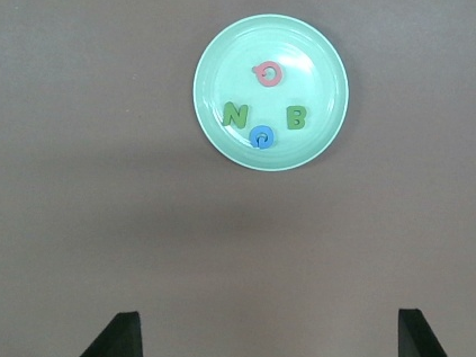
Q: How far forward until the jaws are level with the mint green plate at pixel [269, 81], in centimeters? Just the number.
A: 42.6
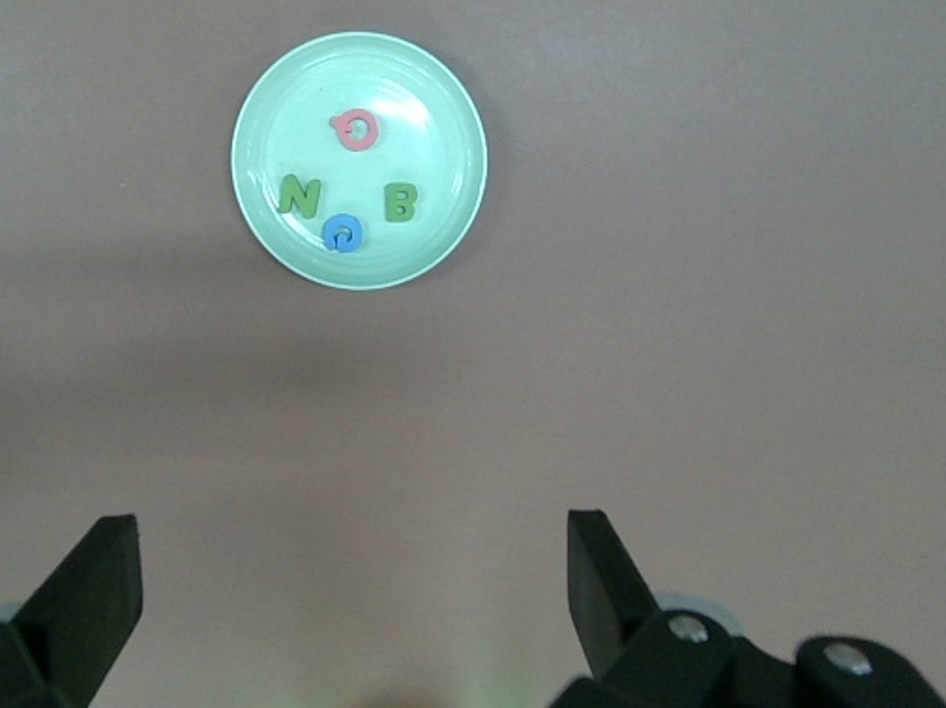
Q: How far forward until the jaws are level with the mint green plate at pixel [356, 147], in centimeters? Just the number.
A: 43.2
